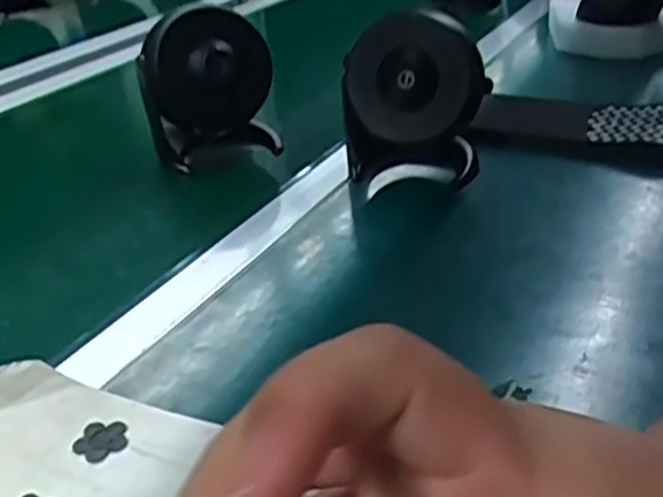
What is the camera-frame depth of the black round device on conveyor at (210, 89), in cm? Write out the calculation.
Edges: (159, 21), (190, 172)
Actual span across the line of sight ≈ 14.4 cm
Apparent span = √((190 - 159)² + (172 - 21)²) = 154 px
Focal length ≈ 780 px
Distance = focal length · actual span / apparent span = 780 · 14.4 / 154 = 72.9 cm
